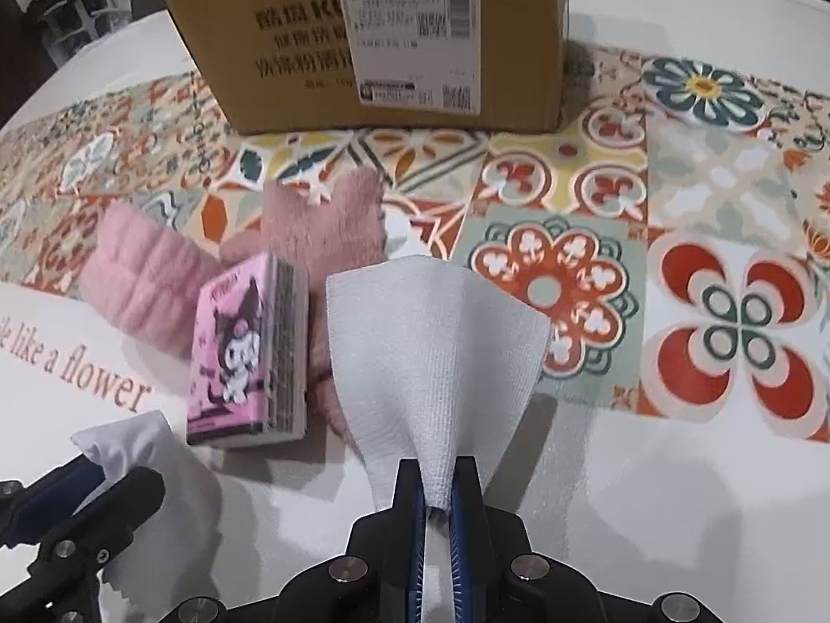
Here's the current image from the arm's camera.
Question: If a pan meant to centre the darker pink plush cloth at (141, 278) went the wrong way, which edge of the view would the darker pink plush cloth at (141, 278) drift toward, right or left?
Answer: Left

Question: Suppose a robot must pull the darker pink plush cloth at (141, 278), not push it, so it lines up with the image centre. Which side of the darker pink plush cloth at (141, 278) should the gripper hold, left or right?
Answer: Right

